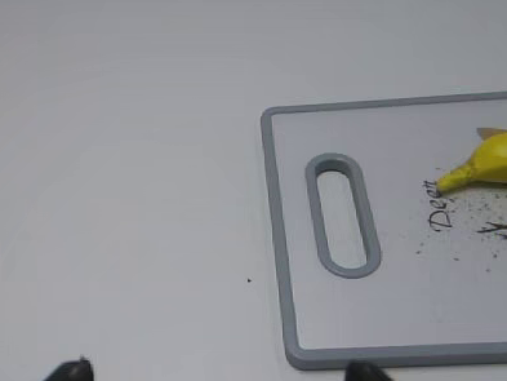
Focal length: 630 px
Does the handle measure less than 2 in in width?
yes

Which way does the handle have to go in the picture to reach the cutting board at 439,287? Up or down?
down

To place the cutting board at 439,287 at the handle, which direction across the image would it travel, left or right?
left

